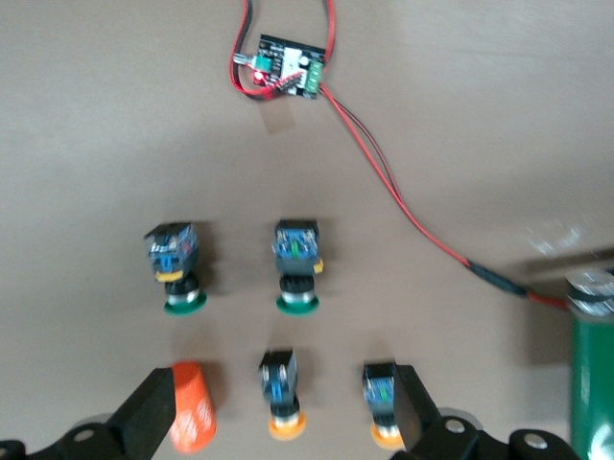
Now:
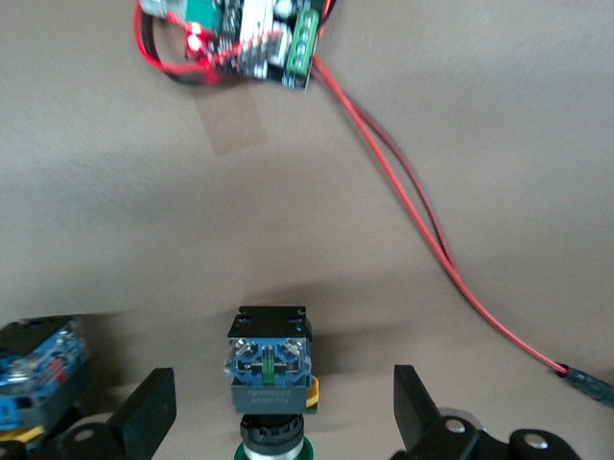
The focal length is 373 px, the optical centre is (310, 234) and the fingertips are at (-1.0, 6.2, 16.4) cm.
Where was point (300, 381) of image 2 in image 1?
[311, 257]
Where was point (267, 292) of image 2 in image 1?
[295, 210]
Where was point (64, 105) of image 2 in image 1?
[191, 108]
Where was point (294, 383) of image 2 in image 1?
[308, 258]
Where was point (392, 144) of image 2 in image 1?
[363, 127]
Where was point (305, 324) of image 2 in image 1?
[315, 226]
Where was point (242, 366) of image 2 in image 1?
[281, 247]
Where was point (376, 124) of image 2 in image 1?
[354, 116]
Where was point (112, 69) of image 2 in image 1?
[216, 90]
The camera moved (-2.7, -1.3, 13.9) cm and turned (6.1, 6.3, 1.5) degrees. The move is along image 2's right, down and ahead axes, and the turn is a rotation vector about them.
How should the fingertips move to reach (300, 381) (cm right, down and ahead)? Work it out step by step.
Match in image 1: (311, 257)
Lens distortion: small
With the camera's turn undone = (311, 257) rotated by (-6.1, -6.3, -1.5) degrees = (271, 298)
Disparity in y = 298 - 381 = -83 px
Pixels from centre = 298 - 234 = 64 px
Depth = (focal length * move down - pixels from centre * move ahead) / disparity = (373 * (-1.3) - 64 * 13.9) / (-83) = (-484.9 - 889.6) / (-83) = -1374.5 / (-83) = 16.6 cm
Right of the camera = (x - centre x) * depth / focal length = (300 - 310) * 16.6 / 373 = -0.4 cm
Down from the camera = (y - centre y) * depth / focal length = (381 - 234) * 16.6 / 373 = 6.5 cm
Offset = (right, down, depth) - fingertips = (-0.4, 6.5, 16.6) - (-1.0, 6.2, 16.4) = (0.6, 0.3, 0.2) cm
Between the fingers? yes
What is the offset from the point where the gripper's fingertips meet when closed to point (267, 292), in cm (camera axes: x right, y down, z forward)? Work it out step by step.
Match in image 1: (295, 210)
Lens distortion: small
With the camera's turn undone = (295, 210) rotated by (-6.1, -6.3, -1.5) degrees = (253, 251)
Disparity in y = 251 - 292 = -41 px
Pixels from centre = 251 - 234 = 17 px
Depth = (focal length * move down - pixels from centre * move ahead) / disparity = (373 * (-1.3) - 17 * 13.9) / (-41) = (-484.9 - 236.3) / (-41) = -721.2 / (-41) = 17.6 cm
Right of the camera = (x - centre x) * depth / focal length = (267 - 310) * 17.6 / 373 = -2.0 cm
Down from the camera = (y - centre y) * depth / focal length = (292 - 234) * 17.6 / 373 = 2.7 cm
Offset = (right, down, depth) - fingertips = (-2.0, 2.7, 17.6) - (-1.0, 6.2, 16.4) = (-1.0, -3.5, 1.2) cm
Between the fingers? no
